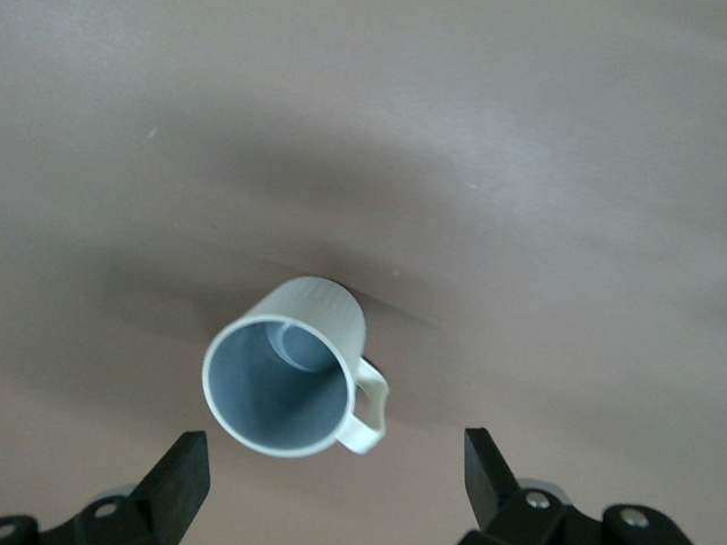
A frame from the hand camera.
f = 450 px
Operator: How far away does the cup near column 293, row 366 sit from the point where this was shot? Answer in cm. Digits only.
Robot: 32.6
Operator: I want to know how far the spot at pixel column 686, row 448 is from the camera. Answer in cm. Digits only.
Robot: 30.8
Operator: What depth would a depth sensor at the camera report for the spot at pixel column 456, row 312? Answer in cm. Digits only.
Robot: 30.6
